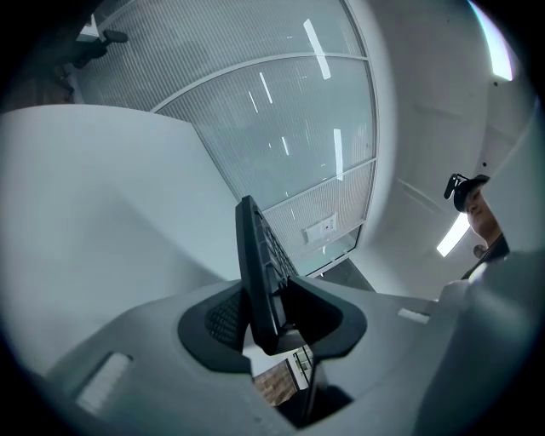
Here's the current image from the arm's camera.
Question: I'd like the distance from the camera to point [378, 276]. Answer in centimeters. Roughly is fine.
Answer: roughly 214 centimeters

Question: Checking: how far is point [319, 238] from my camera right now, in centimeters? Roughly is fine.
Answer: roughly 176 centimeters

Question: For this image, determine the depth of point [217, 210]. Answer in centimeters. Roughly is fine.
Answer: roughly 49 centimeters

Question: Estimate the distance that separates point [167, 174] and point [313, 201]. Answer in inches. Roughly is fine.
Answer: roughly 50 inches

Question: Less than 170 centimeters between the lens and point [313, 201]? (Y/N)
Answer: Y

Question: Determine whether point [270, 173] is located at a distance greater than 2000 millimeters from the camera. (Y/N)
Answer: N

